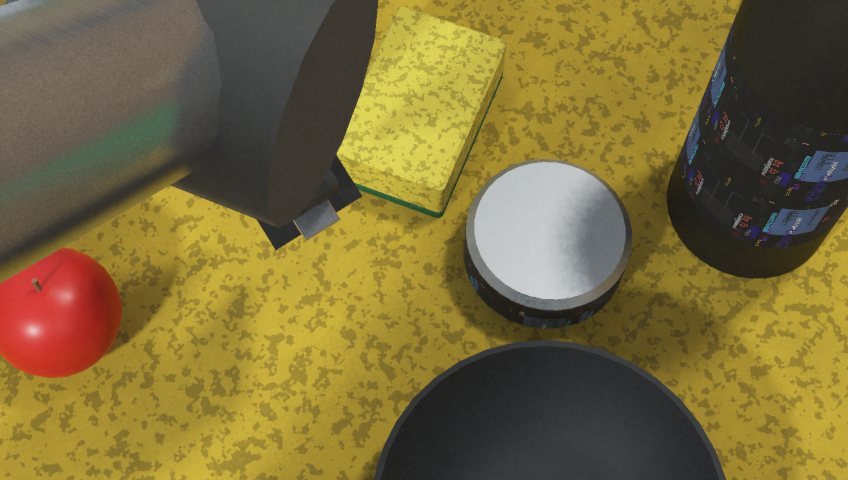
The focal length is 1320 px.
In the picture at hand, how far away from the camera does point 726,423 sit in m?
0.663

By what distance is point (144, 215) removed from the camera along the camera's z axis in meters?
0.706

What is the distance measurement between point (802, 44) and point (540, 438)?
0.782 ft

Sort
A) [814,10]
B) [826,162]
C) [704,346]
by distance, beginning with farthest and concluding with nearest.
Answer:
1. [704,346]
2. [826,162]
3. [814,10]

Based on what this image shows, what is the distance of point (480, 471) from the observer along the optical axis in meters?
0.645

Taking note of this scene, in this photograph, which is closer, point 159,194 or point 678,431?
point 678,431

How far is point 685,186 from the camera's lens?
0.674m

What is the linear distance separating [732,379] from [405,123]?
21.4cm

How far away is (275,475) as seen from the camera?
648mm

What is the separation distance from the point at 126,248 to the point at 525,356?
223 millimetres

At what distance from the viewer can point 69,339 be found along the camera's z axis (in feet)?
2.046

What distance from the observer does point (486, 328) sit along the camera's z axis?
2.238ft

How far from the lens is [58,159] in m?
0.279

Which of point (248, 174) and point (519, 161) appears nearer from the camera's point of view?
point (248, 174)

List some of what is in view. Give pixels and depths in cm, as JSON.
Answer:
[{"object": "can", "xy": [546, 243], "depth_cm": 66.5}]

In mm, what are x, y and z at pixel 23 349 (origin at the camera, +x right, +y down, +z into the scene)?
(-189, 52, 623)

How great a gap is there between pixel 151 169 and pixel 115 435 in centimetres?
37.0

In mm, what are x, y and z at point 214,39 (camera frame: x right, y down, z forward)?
(-53, -51, 335)
